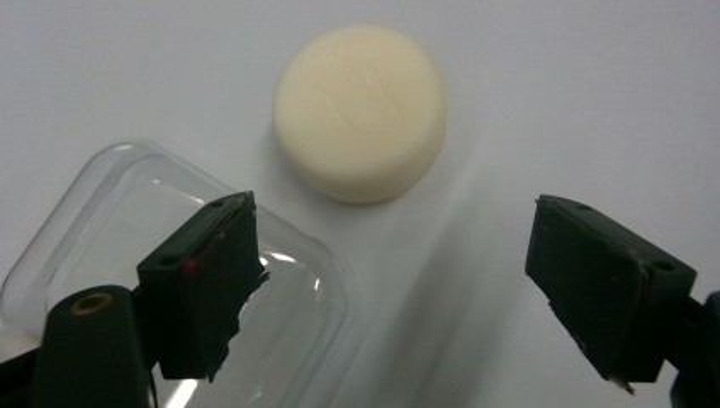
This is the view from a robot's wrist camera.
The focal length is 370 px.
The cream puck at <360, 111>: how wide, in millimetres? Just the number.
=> 63
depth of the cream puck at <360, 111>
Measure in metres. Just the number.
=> 0.130
